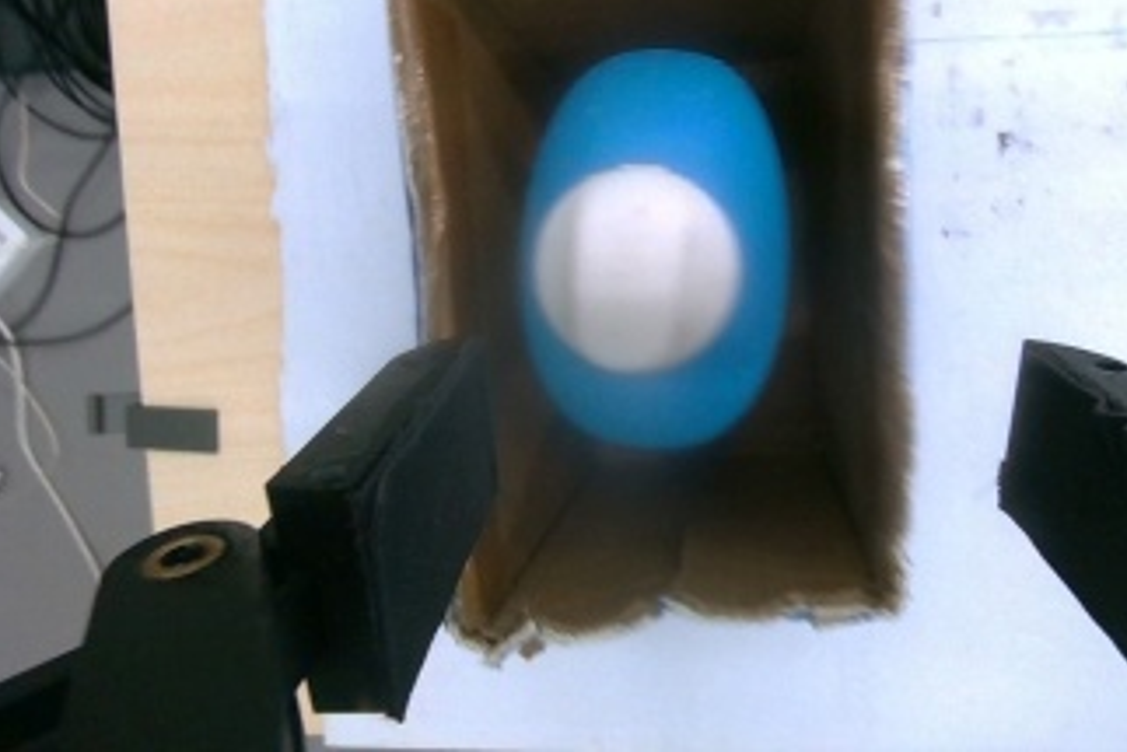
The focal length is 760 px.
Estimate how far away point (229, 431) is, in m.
0.355
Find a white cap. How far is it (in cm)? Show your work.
Pixel: (638, 267)
Edges: (565, 197), (708, 341)
Size in pixels = √((708 - 565)² + (341 - 197)²) = 203 px
Physical size ≈ 3.2 cm
Depth = focal length · physical size / size in pixels = 760 · 3.2 / 203 = 12.0 cm
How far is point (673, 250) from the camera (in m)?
0.117
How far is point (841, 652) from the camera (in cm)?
32.2
